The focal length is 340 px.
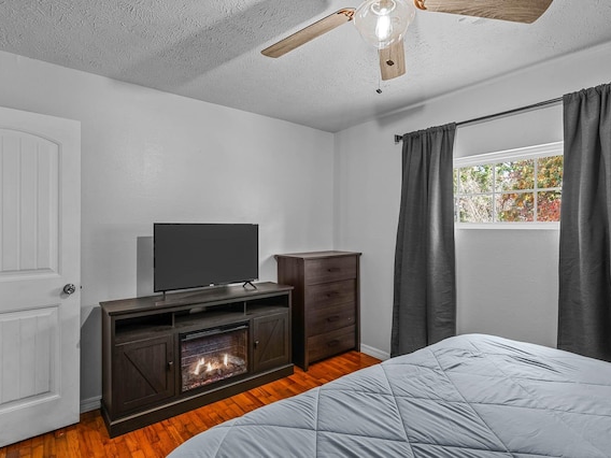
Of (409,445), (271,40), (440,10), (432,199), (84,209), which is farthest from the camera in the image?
(432,199)

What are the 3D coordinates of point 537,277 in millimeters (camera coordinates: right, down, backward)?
(1711, 362, -2594)

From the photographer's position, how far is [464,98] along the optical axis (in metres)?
3.01

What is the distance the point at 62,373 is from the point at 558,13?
376 cm

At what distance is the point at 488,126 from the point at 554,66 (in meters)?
0.55

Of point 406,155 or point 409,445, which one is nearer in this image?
point 409,445

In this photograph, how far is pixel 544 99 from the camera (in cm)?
255

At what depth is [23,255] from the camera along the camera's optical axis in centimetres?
218

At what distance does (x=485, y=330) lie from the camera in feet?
9.45

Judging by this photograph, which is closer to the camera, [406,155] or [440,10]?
[440,10]

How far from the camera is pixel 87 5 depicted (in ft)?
5.84

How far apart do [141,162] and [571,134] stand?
3.17m

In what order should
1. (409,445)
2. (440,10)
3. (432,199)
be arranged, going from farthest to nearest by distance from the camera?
(432,199) → (440,10) → (409,445)

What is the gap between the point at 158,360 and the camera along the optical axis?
244 centimetres

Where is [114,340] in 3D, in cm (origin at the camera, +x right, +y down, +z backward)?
(-129, 75, -227)

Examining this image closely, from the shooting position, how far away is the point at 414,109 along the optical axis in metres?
3.37

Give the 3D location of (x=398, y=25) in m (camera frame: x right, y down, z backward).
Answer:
(0.36, -0.80, -1.35)

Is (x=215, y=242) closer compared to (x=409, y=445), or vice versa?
(x=409, y=445)

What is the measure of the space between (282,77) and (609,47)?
2181 millimetres

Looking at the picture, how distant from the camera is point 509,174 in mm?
2855

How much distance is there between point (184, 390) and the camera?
2.59 meters

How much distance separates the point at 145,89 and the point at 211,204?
1105mm

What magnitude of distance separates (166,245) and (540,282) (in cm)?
283
